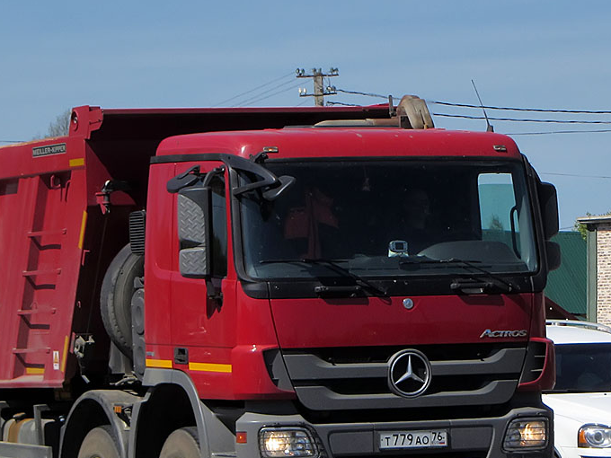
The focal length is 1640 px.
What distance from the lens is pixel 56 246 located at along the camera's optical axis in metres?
12.6

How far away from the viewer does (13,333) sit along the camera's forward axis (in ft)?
43.2

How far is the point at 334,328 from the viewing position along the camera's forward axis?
10133 millimetres

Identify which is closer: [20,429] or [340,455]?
[340,455]

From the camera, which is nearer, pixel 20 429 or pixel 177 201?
pixel 177 201

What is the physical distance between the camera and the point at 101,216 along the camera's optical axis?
12.1 m

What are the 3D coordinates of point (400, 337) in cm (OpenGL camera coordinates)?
(59, -68, -1026)

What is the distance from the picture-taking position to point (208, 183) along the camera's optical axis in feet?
34.0

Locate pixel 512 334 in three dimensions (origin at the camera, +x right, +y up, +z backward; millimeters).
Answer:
(1332, -680, -10569)

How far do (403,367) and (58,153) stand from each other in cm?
365

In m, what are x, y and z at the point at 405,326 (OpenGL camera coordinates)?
(0.63, -0.61, -10.27)

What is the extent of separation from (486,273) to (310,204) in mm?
1232

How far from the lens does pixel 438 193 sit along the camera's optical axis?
10704 millimetres

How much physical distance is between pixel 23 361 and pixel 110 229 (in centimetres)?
157

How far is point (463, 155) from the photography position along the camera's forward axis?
10.9m

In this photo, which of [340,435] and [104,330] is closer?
[340,435]

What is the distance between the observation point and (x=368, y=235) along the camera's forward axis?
10.4 metres

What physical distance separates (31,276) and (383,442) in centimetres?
389

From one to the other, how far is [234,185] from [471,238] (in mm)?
1607

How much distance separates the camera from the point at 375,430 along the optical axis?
1023cm

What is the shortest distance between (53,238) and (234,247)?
2855 mm
